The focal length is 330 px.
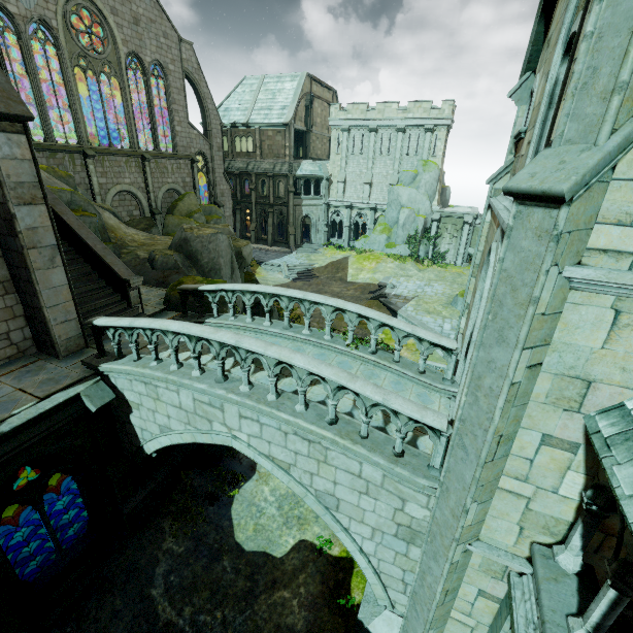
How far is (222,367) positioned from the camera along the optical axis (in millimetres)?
7322

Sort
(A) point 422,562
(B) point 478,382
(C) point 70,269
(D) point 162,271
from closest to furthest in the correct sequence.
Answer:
(B) point 478,382 → (A) point 422,562 → (C) point 70,269 → (D) point 162,271

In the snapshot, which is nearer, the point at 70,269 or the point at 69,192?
the point at 70,269

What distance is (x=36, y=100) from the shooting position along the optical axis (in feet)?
69.6

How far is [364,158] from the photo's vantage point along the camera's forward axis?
40143mm

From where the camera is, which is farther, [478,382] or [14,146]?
[14,146]

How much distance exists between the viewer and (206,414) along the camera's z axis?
7.79 meters

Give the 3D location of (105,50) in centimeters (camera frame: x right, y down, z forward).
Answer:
(-1523, -1930, 2421)

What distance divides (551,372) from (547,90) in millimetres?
5193

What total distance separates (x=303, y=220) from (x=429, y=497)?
41.0 meters

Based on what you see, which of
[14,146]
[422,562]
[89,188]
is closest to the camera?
[422,562]

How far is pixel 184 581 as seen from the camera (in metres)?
9.71

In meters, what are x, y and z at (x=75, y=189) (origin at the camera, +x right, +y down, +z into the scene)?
(-14.35, -7.61, 19.93)

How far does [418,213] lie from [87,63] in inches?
1255

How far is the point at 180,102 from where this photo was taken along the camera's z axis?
30.8 m

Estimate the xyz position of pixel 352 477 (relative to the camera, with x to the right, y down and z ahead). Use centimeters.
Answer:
(72, 323, 657)

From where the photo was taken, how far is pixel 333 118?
3963 cm

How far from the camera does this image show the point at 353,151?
4060 cm

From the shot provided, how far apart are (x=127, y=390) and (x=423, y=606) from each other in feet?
27.3

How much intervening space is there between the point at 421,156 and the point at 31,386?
40.2m

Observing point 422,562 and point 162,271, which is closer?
point 422,562

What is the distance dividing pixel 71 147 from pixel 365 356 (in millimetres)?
26173

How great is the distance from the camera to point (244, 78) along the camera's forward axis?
144 ft
